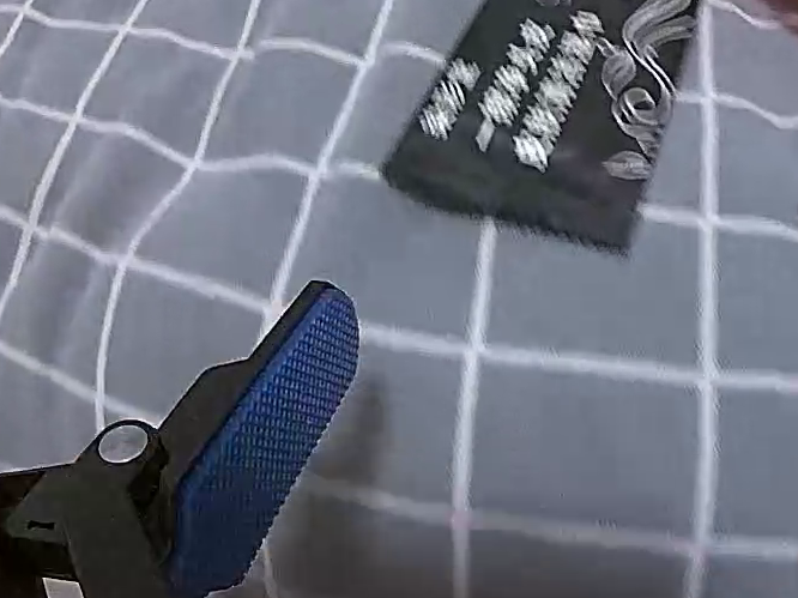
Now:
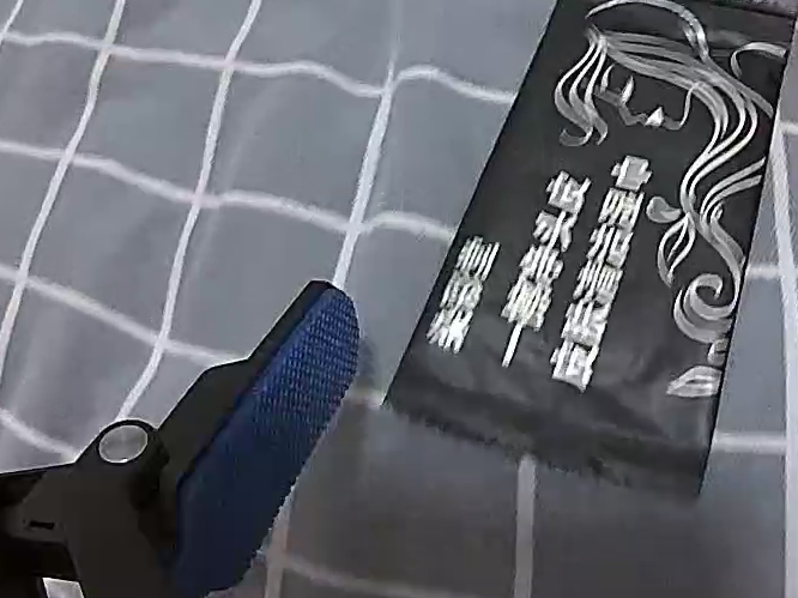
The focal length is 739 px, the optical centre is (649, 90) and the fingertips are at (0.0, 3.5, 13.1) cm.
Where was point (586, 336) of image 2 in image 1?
[545, 131]
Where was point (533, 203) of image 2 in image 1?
[508, 40]
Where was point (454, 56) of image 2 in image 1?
out of view
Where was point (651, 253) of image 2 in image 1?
[598, 74]
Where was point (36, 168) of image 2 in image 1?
[97, 36]
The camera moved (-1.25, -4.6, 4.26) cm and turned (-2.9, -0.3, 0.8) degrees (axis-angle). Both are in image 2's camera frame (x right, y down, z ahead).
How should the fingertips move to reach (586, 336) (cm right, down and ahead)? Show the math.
In image 1: (545, 131)
Lens distortion: small
With the camera's turn undone = (545, 131) rotated by (2.9, 0.3, -0.8) degrees = (549, 95)
Disparity in y = 95 - 336 = -241 px
Pixels from centre = 95 - 90 = 5 px
Depth = (focal length × move down - pixels from centre × move ahead) / disparity = (739 × (-4.6) - 5 × 4.26) / (-241) = (-3399.4 - 21.3) / (-241) = -3420.7 / (-241) = 14.2 cm
Right of the camera ≈ -1.3 cm
Down from the camera ≈ 4.9 cm
Offset = (right, down, depth) - fingertips = (-1.3, 4.9, 14.2) - (0.0, 3.5, 13.1) = (-1.3, 1.4, 1.1) cm
Between the fingers? maybe
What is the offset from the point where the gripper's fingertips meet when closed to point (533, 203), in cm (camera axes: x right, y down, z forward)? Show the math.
In image 1: (508, 40)
Lens distortion: small
With the camera's turn undone = (508, 40) rotated by (2.9, 0.3, -0.8) degrees = (510, 4)
Disparity in y = 4 - 203 = -199 px
Pixels from centre = 4 - 90 = -86 px
Depth = (focal length × move down - pixels from centre × move ahead) / disparity = (739 × (-4.6) - (-86) × 4.26) / (-199) = (-3399.4 - (-366.36)) / (-199) = -3033.04 / (-199) = 15.2 cm
Right of the camera = (x - centre x) × depth / focal length = (533 - 649) × 15.2 / 739 = -2.4 cm
Down from the camera = (y - centre y) × depth / focal length = (203 - 90) × 15.2 / 739 = 2.3 cm
Offset = (right, down, depth) - fingertips = (-2.4, 2.3, 15.2) - (0.0, 3.5, 13.1) = (-2.4, -1.2, 2.1) cm
Between the fingers? no
